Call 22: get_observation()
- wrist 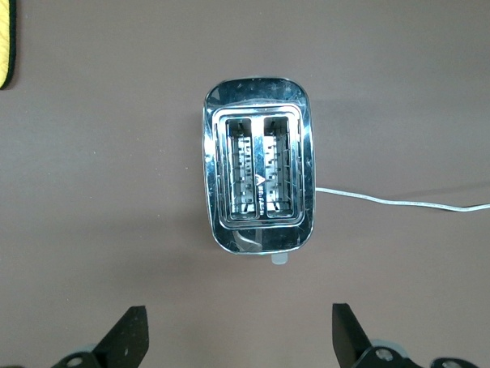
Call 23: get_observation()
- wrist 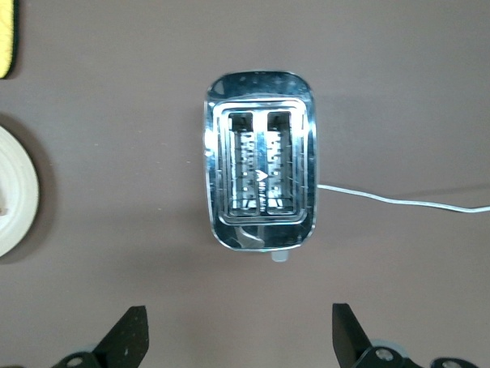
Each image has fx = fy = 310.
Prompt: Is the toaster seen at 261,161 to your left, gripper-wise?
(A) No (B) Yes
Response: A

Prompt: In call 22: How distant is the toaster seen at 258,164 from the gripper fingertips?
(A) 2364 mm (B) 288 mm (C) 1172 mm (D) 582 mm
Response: B

